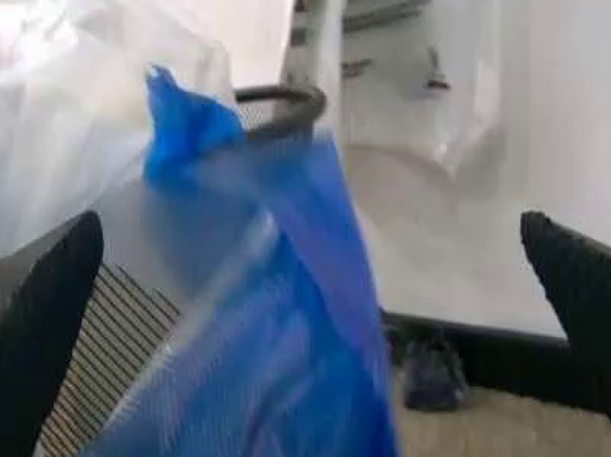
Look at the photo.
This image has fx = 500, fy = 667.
The spot at pixel x=465, y=276 lies at roughly 51.2cm from the camera.
Seen from the camera, the spot at pixel x=393, y=82 lies at a depth of 46.3cm.
Given the spot at pixel x=381, y=230 and the spot at pixel x=430, y=89, the farther one from the lens is the spot at pixel x=381, y=230.
Seen from the camera, the spot at pixel x=418, y=299 lies at a depth of 54.6cm.
The segment joining the spot at pixel x=498, y=269 and the spot at pixel x=465, y=276 has a length of 3.2cm.
